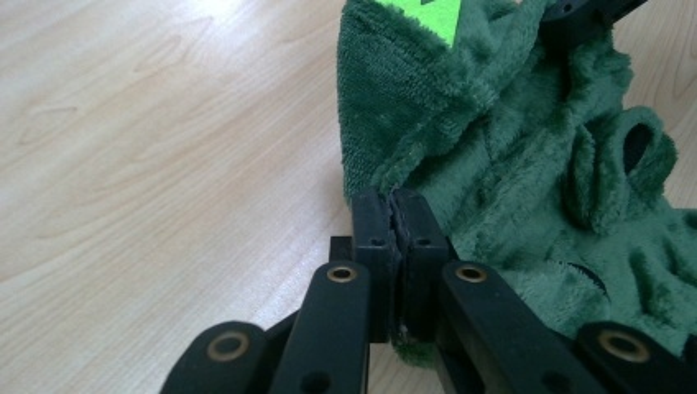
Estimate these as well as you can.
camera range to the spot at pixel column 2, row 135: 18.8 centimetres
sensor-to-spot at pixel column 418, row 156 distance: 10.4 centimetres
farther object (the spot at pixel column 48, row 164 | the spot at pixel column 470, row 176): the spot at pixel column 48, row 164
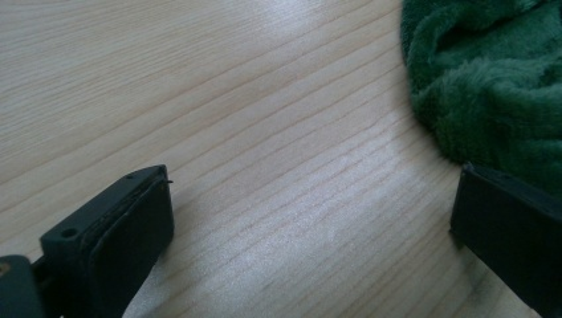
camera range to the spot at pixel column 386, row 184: 10.2 centimetres
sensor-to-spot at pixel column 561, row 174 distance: 8.1 centimetres
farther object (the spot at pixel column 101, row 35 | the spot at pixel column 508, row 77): the spot at pixel column 101, row 35
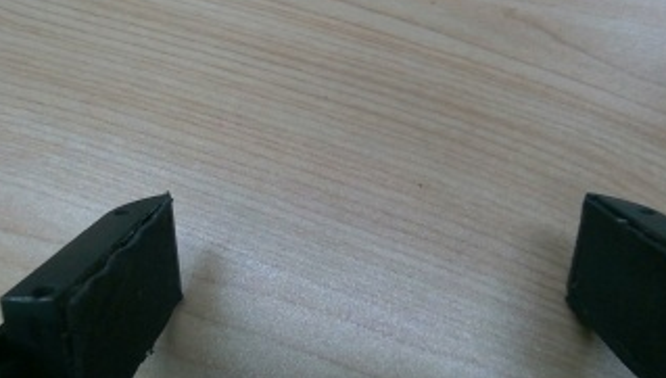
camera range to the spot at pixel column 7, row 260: 10.6 centimetres
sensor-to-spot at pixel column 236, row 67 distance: 12.7 centimetres
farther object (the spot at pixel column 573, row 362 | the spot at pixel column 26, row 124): the spot at pixel column 26, row 124
